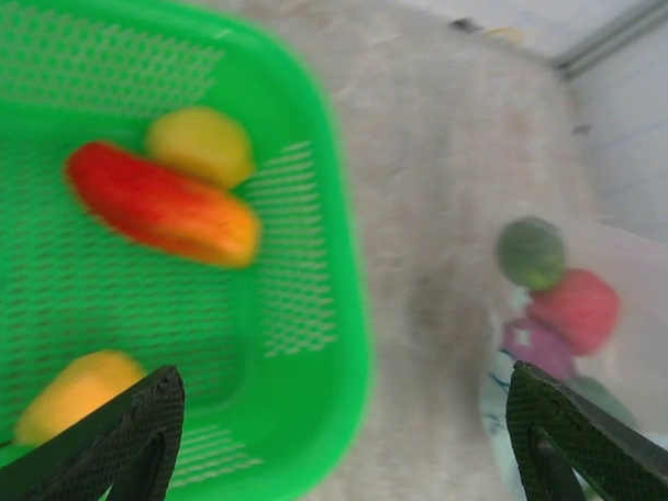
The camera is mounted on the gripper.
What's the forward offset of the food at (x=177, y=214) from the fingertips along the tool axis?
0.167 m

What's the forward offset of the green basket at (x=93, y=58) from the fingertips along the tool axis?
0.196 m

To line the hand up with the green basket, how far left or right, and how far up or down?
left: 0.144 m, then up: 0.052 m

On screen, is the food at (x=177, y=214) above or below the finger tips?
above

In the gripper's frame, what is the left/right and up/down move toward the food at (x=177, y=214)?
left: 0.101 m, then down: 0.033 m

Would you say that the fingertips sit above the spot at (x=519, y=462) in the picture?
yes

